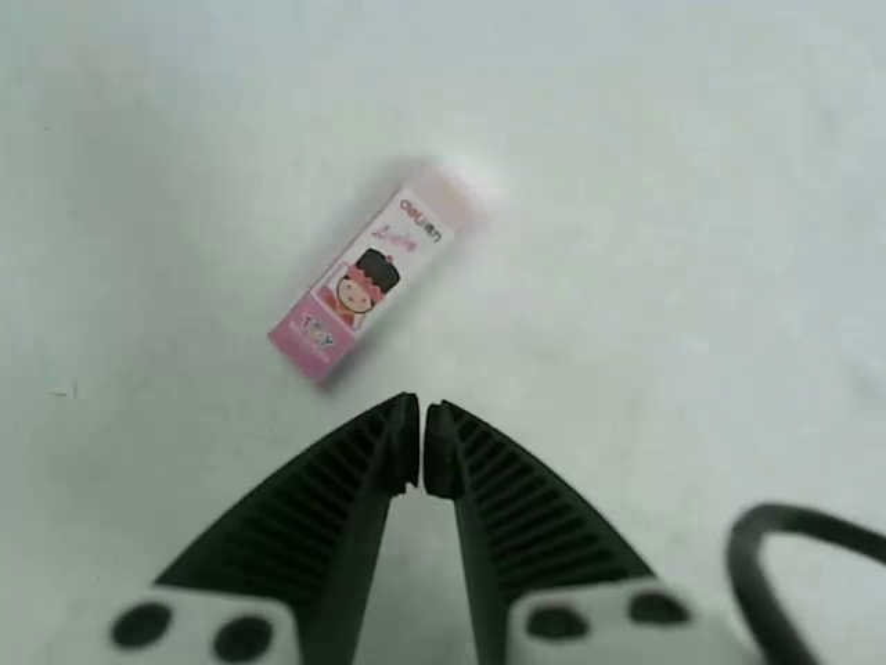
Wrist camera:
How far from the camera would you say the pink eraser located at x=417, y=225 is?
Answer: 15.4 cm
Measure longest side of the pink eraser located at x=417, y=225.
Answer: 6.6 cm
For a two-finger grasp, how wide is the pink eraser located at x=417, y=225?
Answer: 1.8 cm
